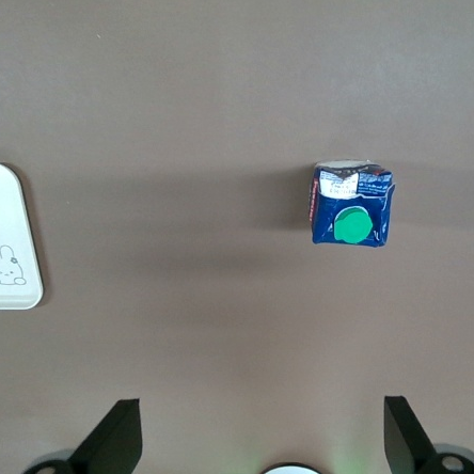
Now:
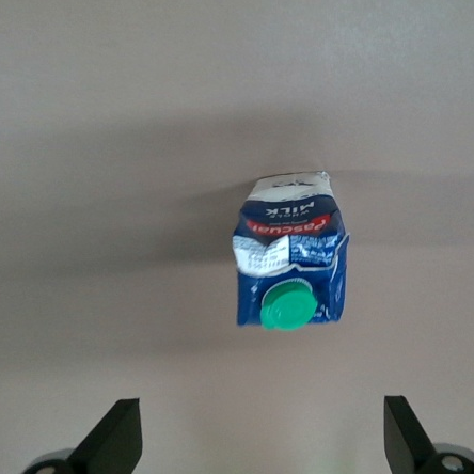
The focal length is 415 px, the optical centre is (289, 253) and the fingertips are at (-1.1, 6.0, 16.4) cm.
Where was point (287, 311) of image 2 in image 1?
[352, 227]
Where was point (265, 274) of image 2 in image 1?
[340, 198]
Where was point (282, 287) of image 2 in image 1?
[350, 210]
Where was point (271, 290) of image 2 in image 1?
[342, 212]
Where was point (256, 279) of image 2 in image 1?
[334, 200]
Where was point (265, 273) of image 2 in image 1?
[340, 197]
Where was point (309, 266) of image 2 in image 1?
[369, 195]
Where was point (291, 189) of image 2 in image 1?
[349, 162]
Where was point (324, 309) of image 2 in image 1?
[375, 233]
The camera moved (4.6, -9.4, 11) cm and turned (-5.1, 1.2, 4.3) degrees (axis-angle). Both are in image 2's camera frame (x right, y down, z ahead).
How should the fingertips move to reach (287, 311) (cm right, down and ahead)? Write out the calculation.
Match in image 1: (352, 227)
Lens distortion: small
With the camera's turn undone = (352, 227) rotated by (5.1, -1.2, -4.3) degrees = (340, 185)
Parallax in y = 185 − 311 = -126 px
Pixels from centre = 185 − 253 = -68 px
Depth = (focal length × move down − pixels from centre × move ahead) ÷ parallax = (415 × (-9.4) − (-68) × 11) ÷ (-126) = (-3901 − (-748)) ÷ (-126) = -3153 ÷ (-126) = 25.0 cm
Right of the camera = (x − centre x) × depth ÷ focal length = (287 − 289) × 25.0 ÷ 415 = -0.1 cm
Down from the camera = (y − centre y) × depth ÷ focal length = (311 − 253) × 25.0 ÷ 415 = 3.5 cm
From the fingertips = (right, down, depth) − fingertips = (-0.1, 3.5, 25.0) − (-1.1, 6.0, 16.4) = (1.0, -2.5, 8.6) cm
Between the fingers? no
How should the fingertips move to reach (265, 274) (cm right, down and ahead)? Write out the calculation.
Match in image 1: (340, 198)
Lens distortion: small
With the camera's turn undone = (340, 198) rotated by (5.1, -1.2, -4.3) degrees = (326, 157)
Parallax in y = 157 − 274 = -117 px
Pixels from centre = 157 − 253 = -96 px
Depth = (focal length × move down − pixels from centre × move ahead) ÷ parallax = (415 × (-9.4) − (-96) × 11) ÷ (-117) = (-3901 − (-1056)) ÷ (-117) = -2845 ÷ (-117) = 24.3 cm
Right of the camera = (x − centre x) × depth ÷ focal length = (265 − 289) × 24.3 ÷ 415 = -1.4 cm
Down from the camera = (y − centre y) × depth ÷ focal length = (274 − 253) × 24.3 ÷ 415 = 1.2 cm
From the fingertips = (right, down, depth) − fingertips = (-1.4, 1.2, 24.3) − (-1.1, 6.0, 16.4) = (-0.3, -4.8, 7.9) cm
Between the fingers? no
